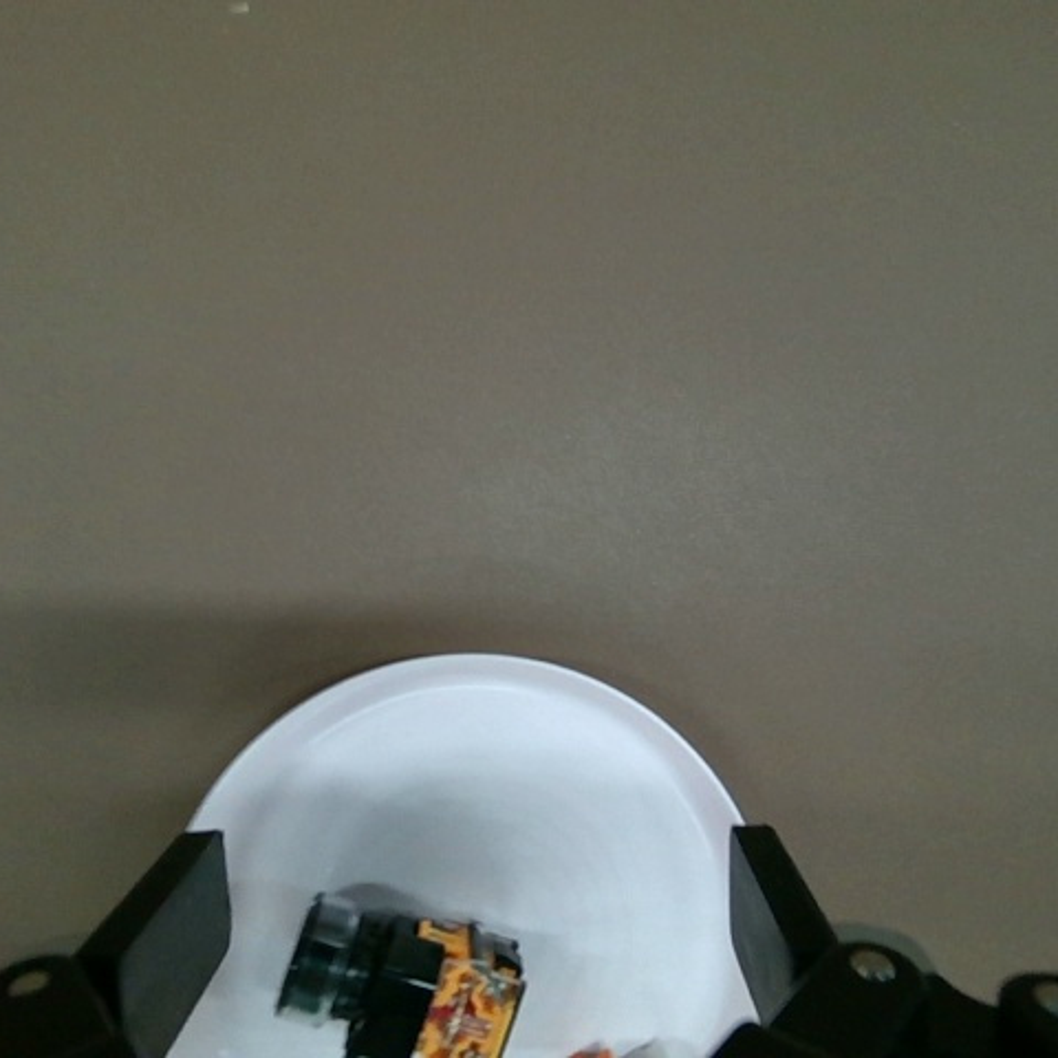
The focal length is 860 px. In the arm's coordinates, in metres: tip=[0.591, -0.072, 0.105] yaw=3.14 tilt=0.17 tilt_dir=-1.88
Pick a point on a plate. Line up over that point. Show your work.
Plate: pixel (497, 792)
Spot straight below the gripper: (479, 737)
Error right in the image: about 0.005 m
Error up in the image: about -0.018 m
Image right, in the arm's axes = (cos(yaw), sin(yaw)) = (cos(3.14), sin(3.14)) = (-1.000, 0.002)
Image up, in the arm's axes = (-sin(yaw), cos(yaw)) = (-0.002, -1.000)
Move = error right * image right + error up * image up = 0.005 * (-1.000, 0.002) + (-0.018) * (-0.002, -1.000) = (-0.005, 0.018) m
Goal = tip + move = (0.591, -0.072) + (-0.005, 0.018) = (0.586, -0.054) m
Distance to move = sqrt((-0.005)^2 + 0.018^2) = 0.019 m
Lined up to begin with (within 0.02 m)? 0.019 < 0.02, so yes
